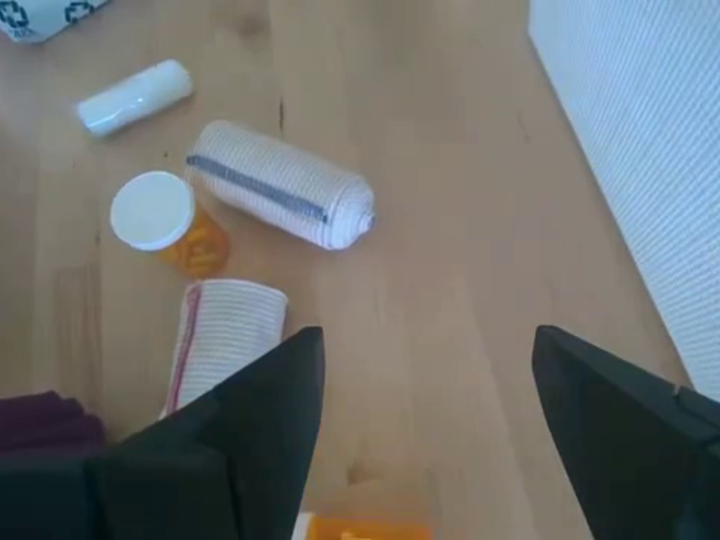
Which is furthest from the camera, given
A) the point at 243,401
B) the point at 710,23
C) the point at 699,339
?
the point at 699,339

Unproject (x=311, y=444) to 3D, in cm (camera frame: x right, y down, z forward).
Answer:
(-0.9, 3.2, 9.0)

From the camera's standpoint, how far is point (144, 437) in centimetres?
5.9

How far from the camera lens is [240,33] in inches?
15.21

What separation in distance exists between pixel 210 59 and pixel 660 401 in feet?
1.299

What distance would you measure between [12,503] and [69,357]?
321mm

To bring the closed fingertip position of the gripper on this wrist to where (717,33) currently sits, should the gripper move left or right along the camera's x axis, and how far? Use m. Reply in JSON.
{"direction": "right", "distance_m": 0.123}

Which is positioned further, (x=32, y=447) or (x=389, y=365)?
(x=389, y=365)

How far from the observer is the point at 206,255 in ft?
0.988

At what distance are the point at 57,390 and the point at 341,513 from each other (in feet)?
0.619

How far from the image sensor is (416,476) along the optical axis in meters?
0.260

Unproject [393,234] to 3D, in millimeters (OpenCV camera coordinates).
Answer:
(22, -23, 310)

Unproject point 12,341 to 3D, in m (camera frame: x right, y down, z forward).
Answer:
(-0.221, 0.046, 0.324)

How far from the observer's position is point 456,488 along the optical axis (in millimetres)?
255

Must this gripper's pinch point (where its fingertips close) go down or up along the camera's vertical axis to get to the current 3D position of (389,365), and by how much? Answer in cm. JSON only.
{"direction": "down", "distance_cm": 3.7}

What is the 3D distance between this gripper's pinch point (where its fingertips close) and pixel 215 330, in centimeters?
17.6

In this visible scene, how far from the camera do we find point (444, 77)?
13.57 inches

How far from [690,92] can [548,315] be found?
13.4cm

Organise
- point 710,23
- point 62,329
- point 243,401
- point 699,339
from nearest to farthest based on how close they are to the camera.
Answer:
point 243,401 < point 710,23 < point 699,339 < point 62,329

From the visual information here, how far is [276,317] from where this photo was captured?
0.900 ft

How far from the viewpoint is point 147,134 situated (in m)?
0.367

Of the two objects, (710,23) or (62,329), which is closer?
(710,23)

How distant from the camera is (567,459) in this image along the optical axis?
9.1 centimetres

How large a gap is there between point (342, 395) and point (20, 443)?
15.1 cm

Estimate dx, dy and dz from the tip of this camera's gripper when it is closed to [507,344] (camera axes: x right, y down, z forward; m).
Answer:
(0.067, 0.025, 0.167)

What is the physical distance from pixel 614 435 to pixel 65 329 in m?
0.335

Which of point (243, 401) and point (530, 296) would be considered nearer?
point (243, 401)
